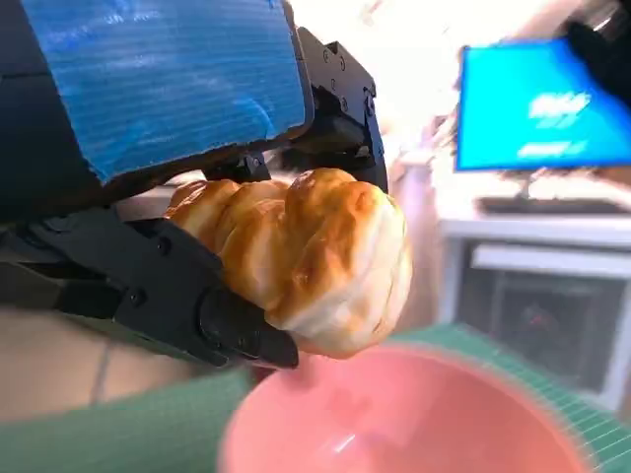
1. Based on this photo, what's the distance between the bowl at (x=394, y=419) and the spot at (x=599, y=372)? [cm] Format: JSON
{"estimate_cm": 118.2}
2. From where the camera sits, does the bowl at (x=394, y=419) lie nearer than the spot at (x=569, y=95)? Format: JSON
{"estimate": true}
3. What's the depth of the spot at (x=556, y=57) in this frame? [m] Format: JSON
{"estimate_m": 0.996}
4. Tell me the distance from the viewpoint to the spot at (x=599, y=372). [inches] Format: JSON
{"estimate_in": 44.5}
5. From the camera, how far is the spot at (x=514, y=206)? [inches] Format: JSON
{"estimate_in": 42.3}
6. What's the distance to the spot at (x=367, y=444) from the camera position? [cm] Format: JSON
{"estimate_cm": 27.8}
